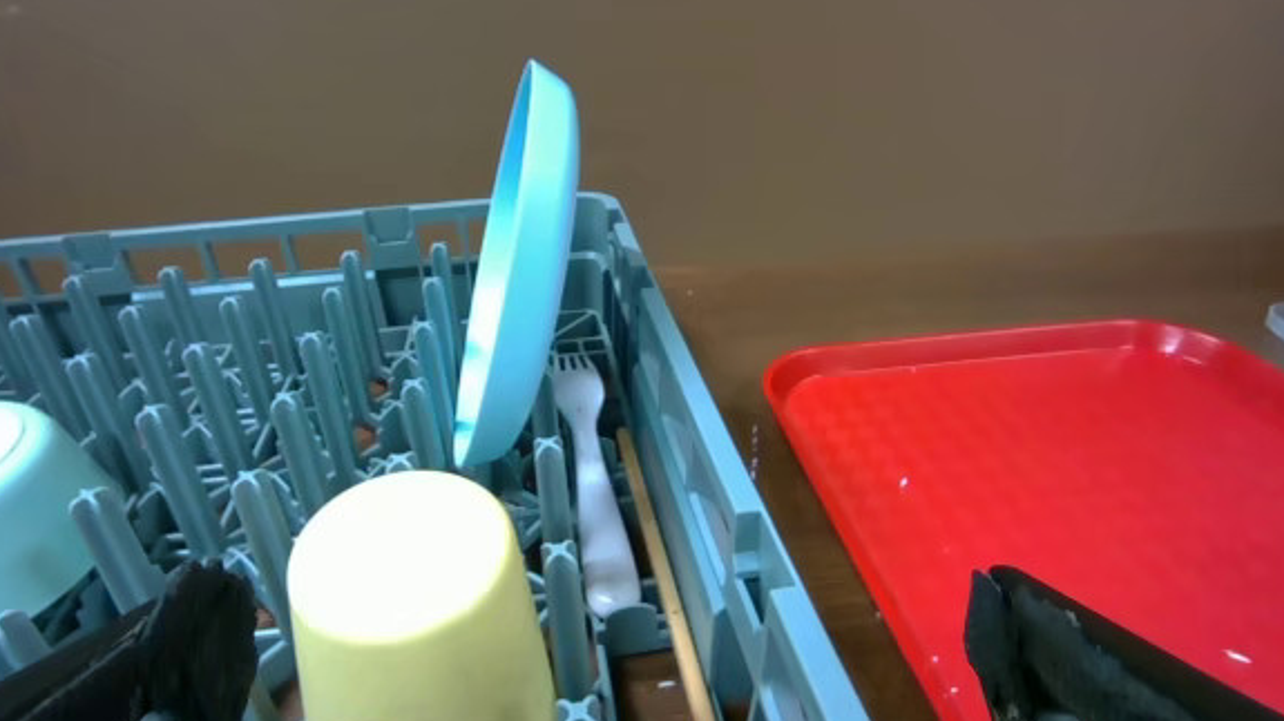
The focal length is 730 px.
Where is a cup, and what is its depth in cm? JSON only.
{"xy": [423, 606], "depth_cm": 16.9}
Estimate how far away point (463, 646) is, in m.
0.172
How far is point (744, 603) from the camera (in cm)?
21.1
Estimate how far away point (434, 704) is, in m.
0.173
